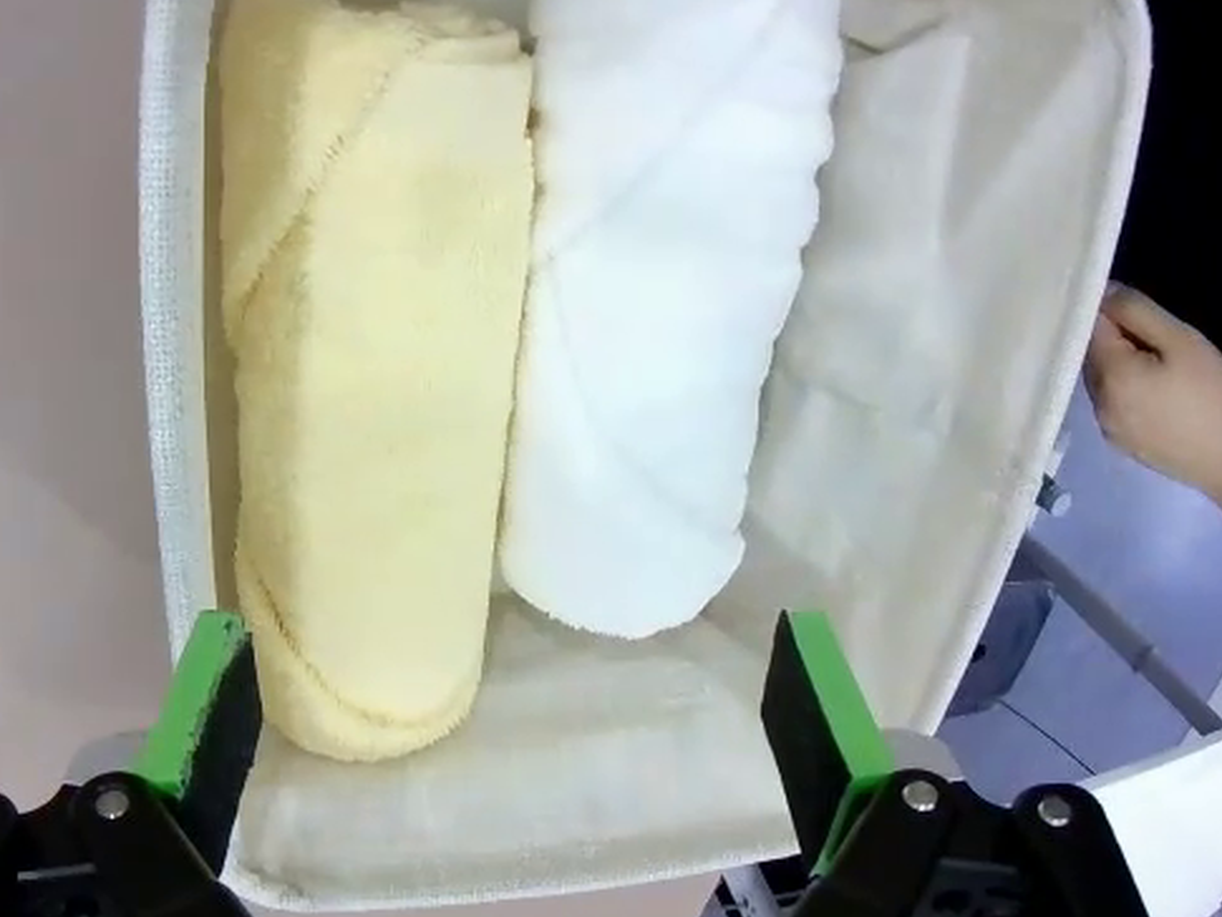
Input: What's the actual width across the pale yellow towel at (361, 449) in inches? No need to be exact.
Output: 3 inches.
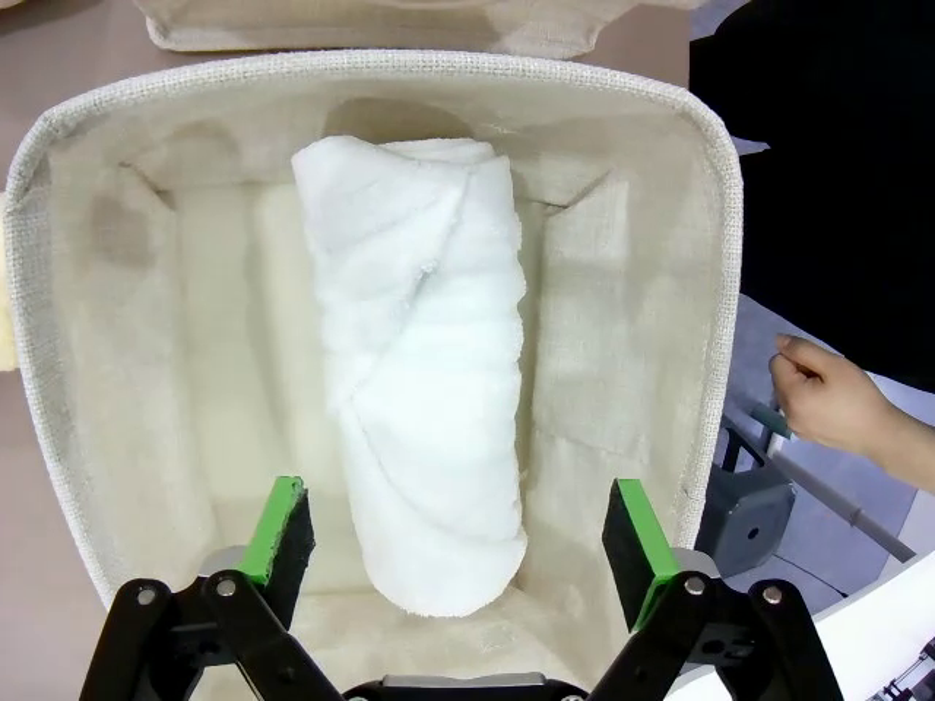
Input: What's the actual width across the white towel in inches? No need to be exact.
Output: 3 inches.
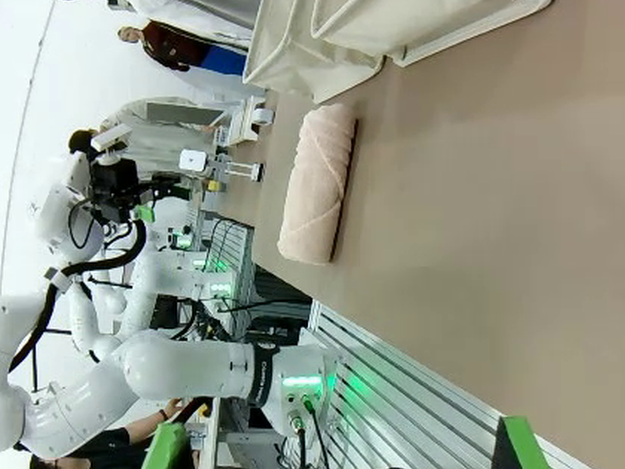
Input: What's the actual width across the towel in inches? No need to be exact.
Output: 3 inches.
